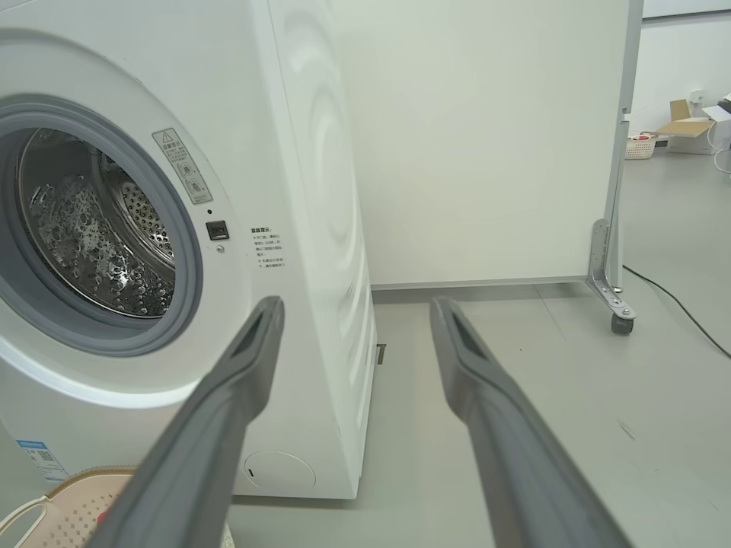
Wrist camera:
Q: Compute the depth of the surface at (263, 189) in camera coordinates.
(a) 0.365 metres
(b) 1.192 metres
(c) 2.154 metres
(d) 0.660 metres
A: a
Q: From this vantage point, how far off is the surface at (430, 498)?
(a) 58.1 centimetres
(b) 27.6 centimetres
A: a
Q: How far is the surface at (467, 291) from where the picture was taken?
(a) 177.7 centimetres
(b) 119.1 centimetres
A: b
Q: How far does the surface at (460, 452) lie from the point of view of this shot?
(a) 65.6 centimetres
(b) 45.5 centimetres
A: a
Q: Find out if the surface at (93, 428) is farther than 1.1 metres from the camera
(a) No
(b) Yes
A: a
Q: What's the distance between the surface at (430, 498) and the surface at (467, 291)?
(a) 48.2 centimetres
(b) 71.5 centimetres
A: b
